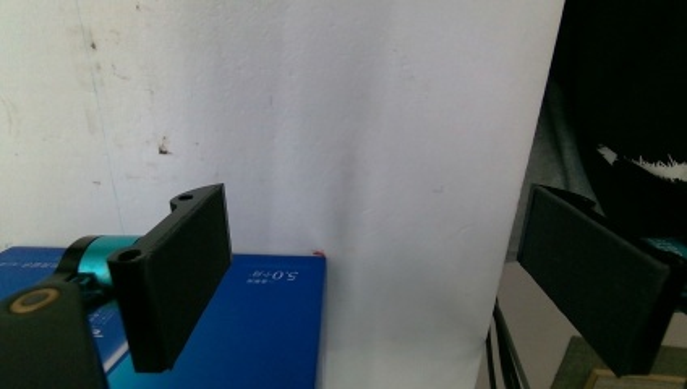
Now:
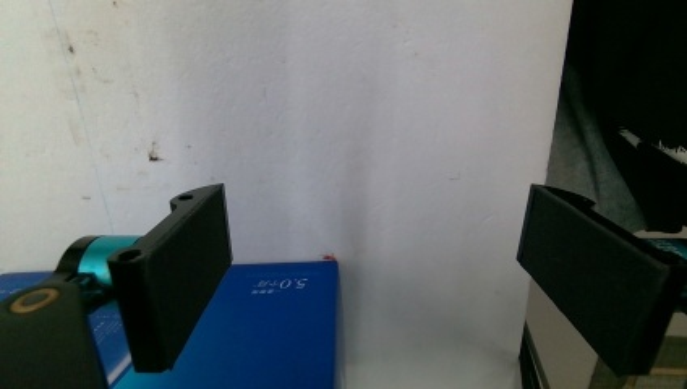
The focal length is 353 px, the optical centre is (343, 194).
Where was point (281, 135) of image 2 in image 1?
[283, 139]
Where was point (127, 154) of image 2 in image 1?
[138, 146]
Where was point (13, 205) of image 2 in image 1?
[27, 184]
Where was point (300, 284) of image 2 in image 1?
[291, 276]
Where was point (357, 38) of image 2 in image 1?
[360, 57]
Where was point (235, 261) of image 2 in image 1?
[232, 251]
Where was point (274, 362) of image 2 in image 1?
[266, 345]
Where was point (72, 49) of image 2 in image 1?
[94, 46]
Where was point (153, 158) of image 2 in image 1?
[162, 151]
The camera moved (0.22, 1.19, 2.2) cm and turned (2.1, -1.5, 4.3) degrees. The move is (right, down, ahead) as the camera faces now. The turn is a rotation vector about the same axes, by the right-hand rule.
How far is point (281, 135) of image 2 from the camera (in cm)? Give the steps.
In image 1: (283, 139)
Lens distortion: small
Corrected for the turn = (283, 139) rotated by (-2.1, 1.5, -4.3) degrees = (289, 157)
Shift in y = 157 - 135 = 22 px
Pixels from centre = 157 - 194 = -37 px
Depth = (focal length * move down - pixels from centre * move ahead) / shift = (353 * 1.19 - (-37) * 2.2) / 22 = (420.07 - (-81.4)) / 22 = 501.47 / 22 = 22.8 cm
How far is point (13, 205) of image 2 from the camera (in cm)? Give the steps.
In image 1: (27, 184)
Lens distortion: small
Corrected for the turn = (27, 184) rotated by (-2.1, 1.5, -4.3) degrees = (44, 220)
Shift in x = 44 - 13 = 31 px
Pixels from centre = 44 - 343 = -299 px
Depth = (focal length * move right - pixels from centre * move ahead) / shift = (353 * 0.22 - (-299) * 2.2) / 31 = (77.66 - (-657.8)) / 31 = 735.46 / 31 = 23.7 cm
